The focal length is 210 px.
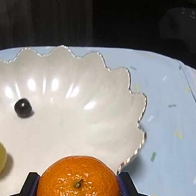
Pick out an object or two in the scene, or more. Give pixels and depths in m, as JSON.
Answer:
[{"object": "mandarin", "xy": [77, 195], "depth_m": 0.087}]

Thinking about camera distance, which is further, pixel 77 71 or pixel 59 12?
pixel 59 12

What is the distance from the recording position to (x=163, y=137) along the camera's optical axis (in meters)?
0.28

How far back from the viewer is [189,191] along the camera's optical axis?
21.3cm

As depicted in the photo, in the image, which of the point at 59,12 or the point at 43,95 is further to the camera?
the point at 59,12

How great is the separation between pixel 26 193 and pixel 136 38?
0.58 meters

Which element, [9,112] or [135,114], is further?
[9,112]

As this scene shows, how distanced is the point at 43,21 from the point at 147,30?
0.35 m

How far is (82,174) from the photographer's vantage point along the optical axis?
0.310 ft

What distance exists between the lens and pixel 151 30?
547mm

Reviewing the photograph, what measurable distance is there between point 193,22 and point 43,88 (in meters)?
0.36

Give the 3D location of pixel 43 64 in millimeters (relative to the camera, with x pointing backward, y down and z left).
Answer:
(-338, -58, 90)

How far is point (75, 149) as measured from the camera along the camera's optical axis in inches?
10.11

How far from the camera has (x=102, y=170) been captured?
0.10m

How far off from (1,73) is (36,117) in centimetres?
10.3

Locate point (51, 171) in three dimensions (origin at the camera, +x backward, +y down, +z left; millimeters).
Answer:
(-100, 38, 23)

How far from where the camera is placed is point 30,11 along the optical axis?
2.014 ft

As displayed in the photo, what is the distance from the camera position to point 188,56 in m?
0.48
